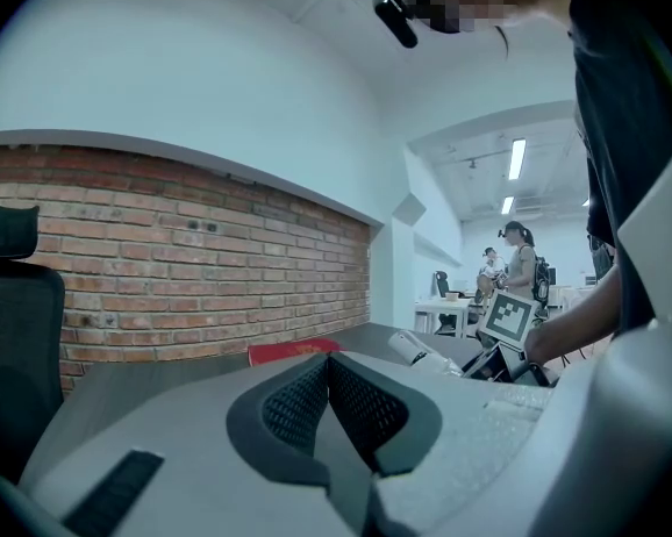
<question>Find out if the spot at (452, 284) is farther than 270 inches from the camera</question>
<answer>no</answer>
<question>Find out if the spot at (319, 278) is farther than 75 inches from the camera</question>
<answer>no</answer>
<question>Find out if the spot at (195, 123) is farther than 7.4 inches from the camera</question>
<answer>yes</answer>
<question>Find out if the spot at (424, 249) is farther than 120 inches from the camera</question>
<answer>no</answer>
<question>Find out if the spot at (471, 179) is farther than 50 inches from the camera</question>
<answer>yes</answer>
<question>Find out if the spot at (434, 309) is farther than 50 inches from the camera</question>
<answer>yes</answer>
